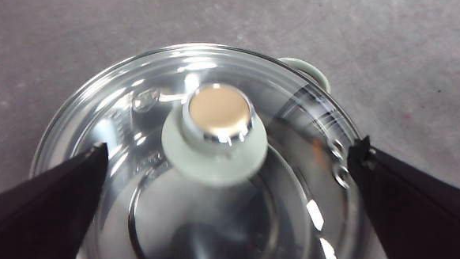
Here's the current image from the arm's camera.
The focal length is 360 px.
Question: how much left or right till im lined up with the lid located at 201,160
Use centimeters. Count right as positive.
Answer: -1.8

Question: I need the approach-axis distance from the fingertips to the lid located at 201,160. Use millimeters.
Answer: 82

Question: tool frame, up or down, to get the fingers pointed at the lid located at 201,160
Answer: down

